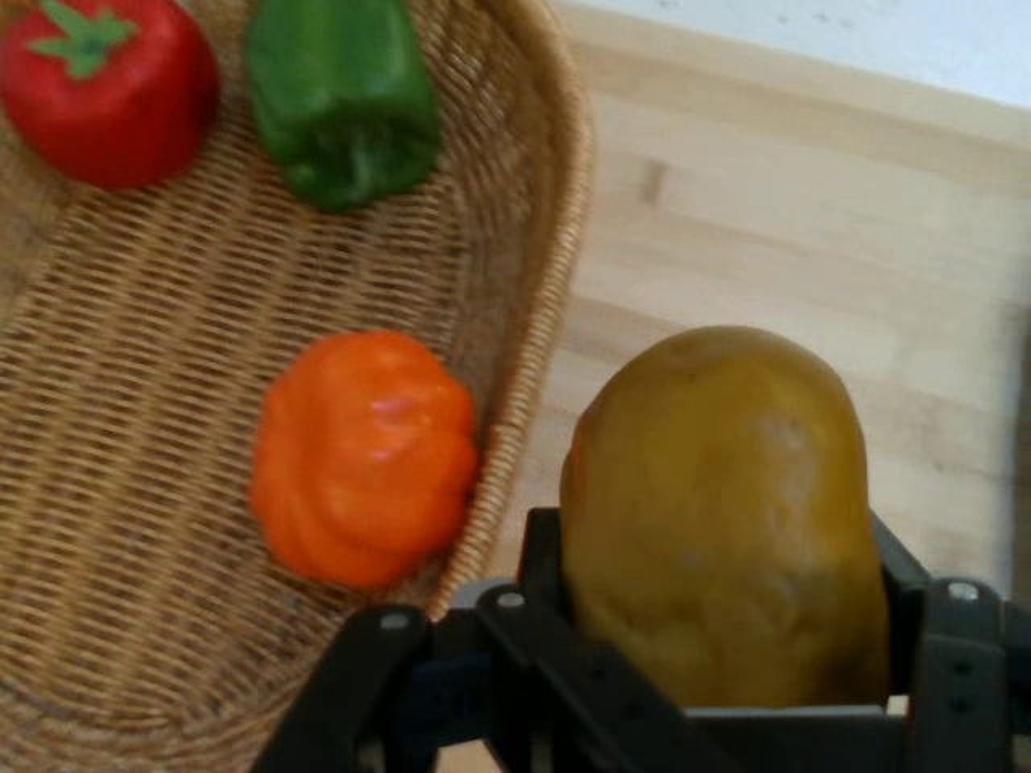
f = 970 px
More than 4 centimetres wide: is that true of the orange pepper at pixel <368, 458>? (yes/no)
Yes
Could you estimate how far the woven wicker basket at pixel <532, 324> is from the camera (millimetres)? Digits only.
302
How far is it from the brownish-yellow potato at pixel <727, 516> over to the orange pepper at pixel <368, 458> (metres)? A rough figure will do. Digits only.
0.16
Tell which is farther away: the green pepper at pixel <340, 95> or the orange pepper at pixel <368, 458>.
green pepper
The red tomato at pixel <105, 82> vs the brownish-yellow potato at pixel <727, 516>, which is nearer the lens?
brownish-yellow potato
